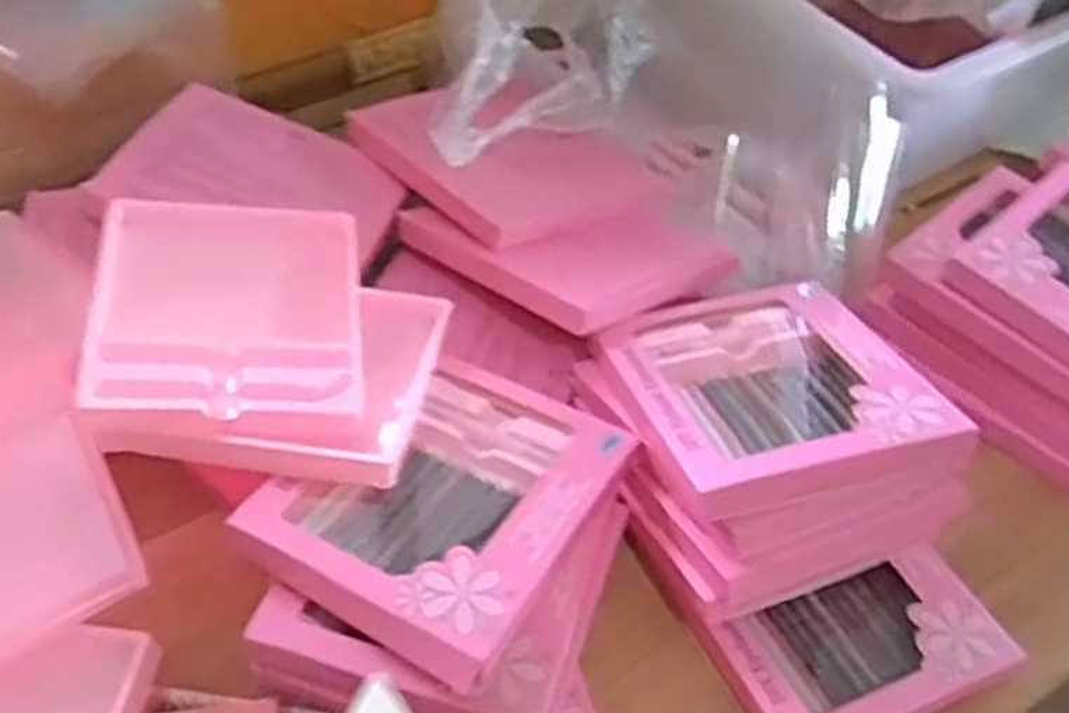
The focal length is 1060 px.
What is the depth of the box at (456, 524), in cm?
50.8
